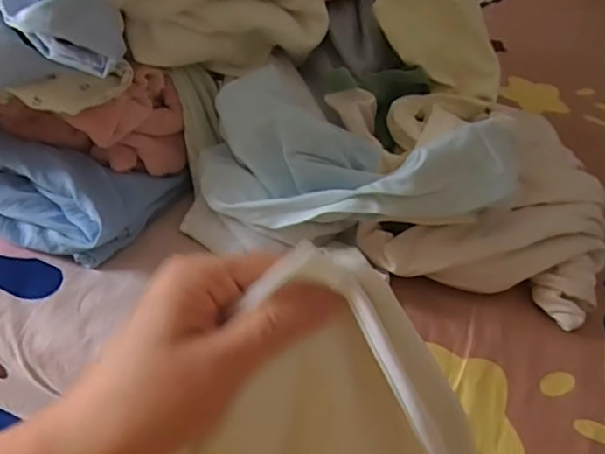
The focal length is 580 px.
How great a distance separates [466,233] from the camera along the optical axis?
0.510 m

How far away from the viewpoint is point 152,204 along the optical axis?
1.791ft

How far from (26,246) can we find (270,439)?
1.131 feet

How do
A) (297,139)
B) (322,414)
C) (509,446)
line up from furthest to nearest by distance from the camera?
(297,139), (509,446), (322,414)

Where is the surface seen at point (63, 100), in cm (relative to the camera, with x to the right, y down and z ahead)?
(-20.4, -10.8, 49.4)

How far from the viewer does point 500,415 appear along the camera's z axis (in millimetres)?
442

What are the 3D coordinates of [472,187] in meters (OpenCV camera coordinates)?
(0.142, -0.033, 0.481)

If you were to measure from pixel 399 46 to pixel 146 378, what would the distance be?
0.447 metres

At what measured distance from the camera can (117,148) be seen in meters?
0.541

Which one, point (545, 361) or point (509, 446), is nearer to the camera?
point (509, 446)

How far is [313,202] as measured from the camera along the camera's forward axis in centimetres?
47.8

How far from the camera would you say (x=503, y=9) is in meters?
1.084

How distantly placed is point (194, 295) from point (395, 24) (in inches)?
16.61

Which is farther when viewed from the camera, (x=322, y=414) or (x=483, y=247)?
(x=483, y=247)

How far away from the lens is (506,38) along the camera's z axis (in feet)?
3.253

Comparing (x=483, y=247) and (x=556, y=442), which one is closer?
(x=556, y=442)

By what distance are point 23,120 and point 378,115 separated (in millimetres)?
345

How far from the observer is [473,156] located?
1.582ft

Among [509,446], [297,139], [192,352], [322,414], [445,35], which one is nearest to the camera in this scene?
[192,352]

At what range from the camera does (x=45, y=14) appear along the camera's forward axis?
1.305 feet

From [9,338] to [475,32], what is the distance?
0.500 meters

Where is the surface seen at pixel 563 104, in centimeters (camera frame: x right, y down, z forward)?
(38.7, -18.1, 85.4)

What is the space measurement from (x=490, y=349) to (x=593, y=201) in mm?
212
